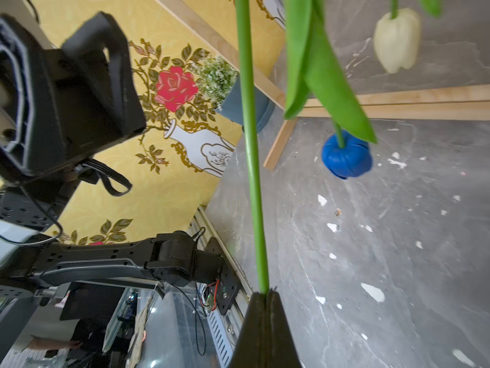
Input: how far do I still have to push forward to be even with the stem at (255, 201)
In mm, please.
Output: 11 millimetres
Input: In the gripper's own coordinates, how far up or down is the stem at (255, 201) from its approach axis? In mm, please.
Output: 44 millimetres up
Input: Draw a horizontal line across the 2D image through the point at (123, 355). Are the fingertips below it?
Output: no
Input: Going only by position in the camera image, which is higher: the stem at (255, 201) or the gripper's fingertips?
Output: the stem at (255, 201)
